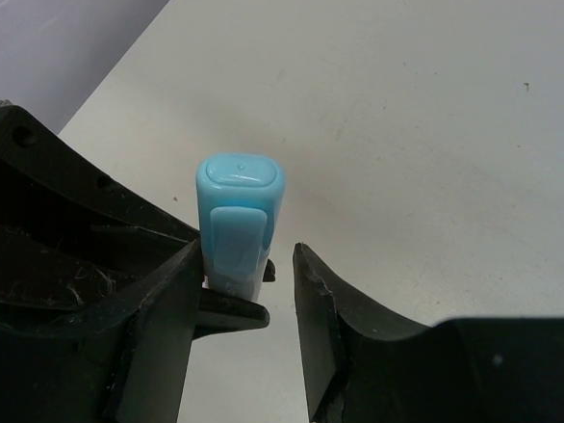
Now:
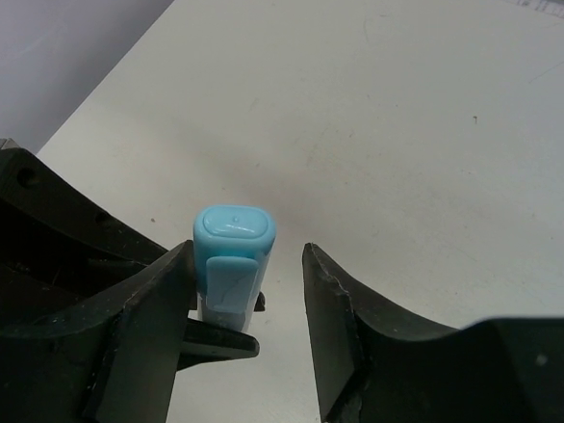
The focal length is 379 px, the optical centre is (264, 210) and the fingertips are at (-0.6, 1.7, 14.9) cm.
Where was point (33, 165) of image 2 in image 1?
[29, 124]
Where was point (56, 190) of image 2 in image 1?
[55, 151]
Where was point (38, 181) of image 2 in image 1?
[35, 141]
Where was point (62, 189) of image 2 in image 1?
[61, 150]
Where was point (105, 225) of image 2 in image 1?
[107, 190]
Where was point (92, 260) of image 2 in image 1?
[95, 226]
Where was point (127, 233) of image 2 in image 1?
[130, 198]
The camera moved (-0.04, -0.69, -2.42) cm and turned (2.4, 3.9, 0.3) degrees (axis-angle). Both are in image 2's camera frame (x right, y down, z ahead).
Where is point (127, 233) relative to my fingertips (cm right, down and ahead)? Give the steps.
In image 1: (130, 198)
Lens distortion: small
With the camera's turn undone = (130, 198) rotated by (-2.4, -3.9, -0.3) degrees = (100, 215)
Parallax in x = 100 - 127 = -27 px
Pixels from centre = 100 - 264 = -164 px
Depth = (focal length · move right - pixels from centre · move ahead) / parallax = (379 · (-0.04) - (-164) · (-2.42)) / (-27) = (-15.16 - 396.88) / (-27) = -412.04 / (-27) = 15.3 cm
Right of the camera = (x - centre x) · depth / focal length = (127 - 264) · 15.3 / 379 = -5.5 cm
Down from the camera = (y - centre y) · depth / focal length = (233 - 210) · 15.3 / 379 = 0.9 cm
Offset = (right, down, depth) - fingertips = (-5.5, 0.9, 15.3) - (-0.6, 1.7, 14.9) = (-4.9, -0.8, 0.4) cm
If I closed now, would that point be between the fingertips? maybe
